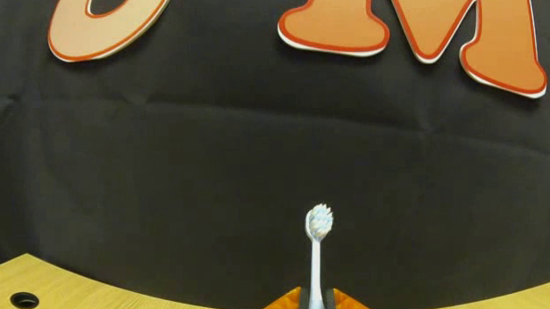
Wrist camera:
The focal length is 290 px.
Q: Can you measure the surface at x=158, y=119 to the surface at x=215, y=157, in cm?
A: 8.7
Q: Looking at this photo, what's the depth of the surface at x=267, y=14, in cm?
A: 29.1
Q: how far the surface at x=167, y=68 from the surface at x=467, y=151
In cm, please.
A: 38.5
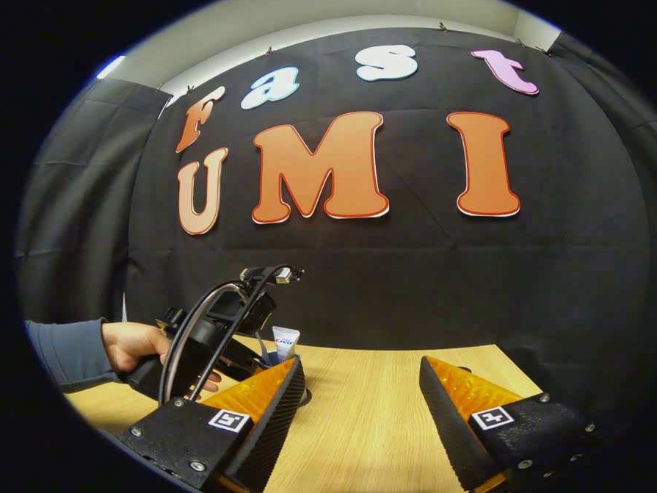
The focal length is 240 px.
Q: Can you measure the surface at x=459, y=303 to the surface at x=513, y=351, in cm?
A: 24.7
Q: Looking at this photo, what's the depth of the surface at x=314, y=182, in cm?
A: 55.1
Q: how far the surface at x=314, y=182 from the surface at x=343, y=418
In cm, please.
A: 55.0
